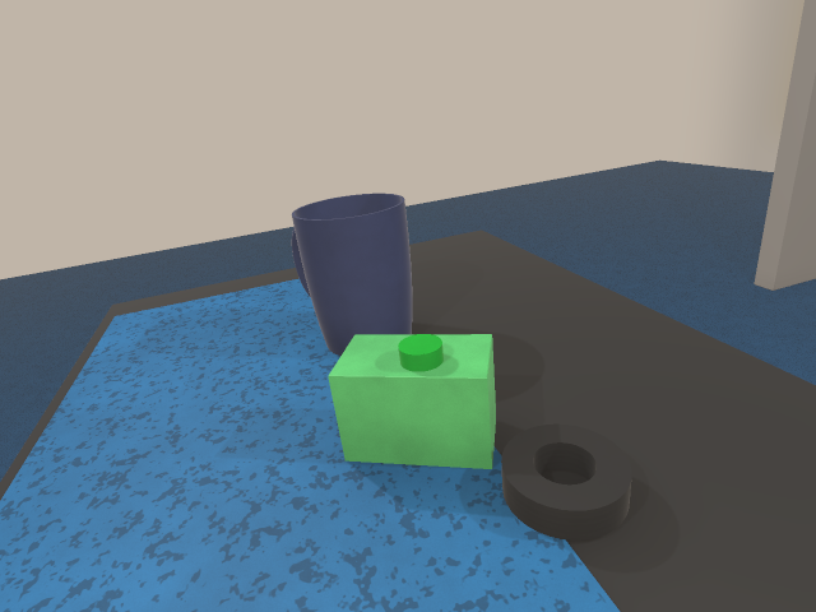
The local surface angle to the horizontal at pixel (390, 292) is 87 degrees.
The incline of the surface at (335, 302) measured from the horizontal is 86 degrees.
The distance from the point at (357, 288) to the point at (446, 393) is 151mm.
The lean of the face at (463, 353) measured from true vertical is 90 degrees.
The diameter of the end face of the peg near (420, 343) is 25mm.
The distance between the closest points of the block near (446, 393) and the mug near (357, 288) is 74mm.
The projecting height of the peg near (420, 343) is 11mm.
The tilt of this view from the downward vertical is 67 degrees.
